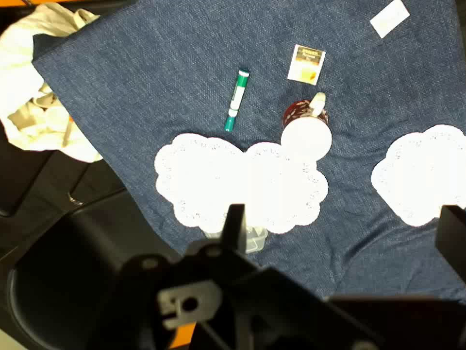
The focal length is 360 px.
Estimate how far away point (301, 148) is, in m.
0.678
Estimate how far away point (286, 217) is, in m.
0.884
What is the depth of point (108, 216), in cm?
116.0
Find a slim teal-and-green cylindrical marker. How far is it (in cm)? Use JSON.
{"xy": [243, 74], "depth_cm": 68.4}
